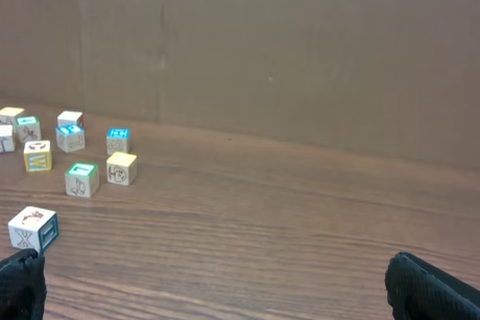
forward fingertip travel left to the lone cube @ (33, 230) = 17.8cm
the lone cube @ (33, 230) horizontal offset from tool tip = left 17.9cm
